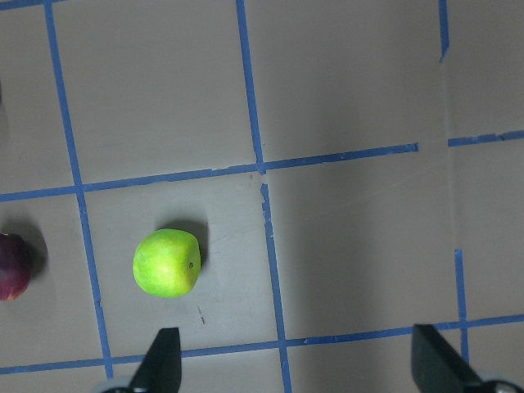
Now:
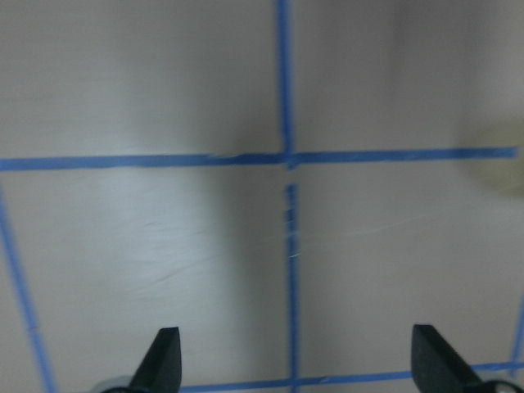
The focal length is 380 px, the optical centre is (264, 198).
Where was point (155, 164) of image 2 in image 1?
[177, 178]
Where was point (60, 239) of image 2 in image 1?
[121, 234]
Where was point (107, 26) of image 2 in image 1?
[147, 101]
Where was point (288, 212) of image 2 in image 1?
[264, 204]
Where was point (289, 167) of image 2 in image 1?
[262, 172]
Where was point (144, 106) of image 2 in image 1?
[169, 143]
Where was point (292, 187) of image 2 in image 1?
[266, 186]
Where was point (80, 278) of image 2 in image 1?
[133, 261]
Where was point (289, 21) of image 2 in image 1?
[249, 85]
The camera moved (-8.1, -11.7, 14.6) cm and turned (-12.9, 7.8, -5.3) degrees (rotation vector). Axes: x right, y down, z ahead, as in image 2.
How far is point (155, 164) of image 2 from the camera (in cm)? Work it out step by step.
Match in image 1: (177, 178)
Lens distortion: small
With the camera's turn undone = (177, 178) rotated by (12.9, -7.8, 5.3) degrees = (122, 75)
Shift in y = 75 - 164 = -89 px
Pixels from centre = 75 - 198 = -123 px
Depth = (focal length × move down - pixels from centre × move ahead) / shift = (380 × (-11.7) - (-123) × 14.6) / (-89) = (-4446 - (-1795.8)) / (-89) = -2650.2 / (-89) = 29.8 cm
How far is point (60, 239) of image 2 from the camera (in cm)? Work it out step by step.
Match in image 1: (121, 234)
Lens distortion: small
With the camera's turn undone = (121, 234) rotated by (12.9, -7.8, 5.3) degrees = (58, 131)
Shift in y = 131 - 239 = -108 px
Pixels from centre = 131 - 198 = -67 px
Depth = (focal length × move down - pixels from centre × move ahead) / shift = (380 × (-11.7) - (-67) × 14.6) / (-108) = (-4446 - (-978.2)) / (-108) = -3467.8 / (-108) = 32.1 cm
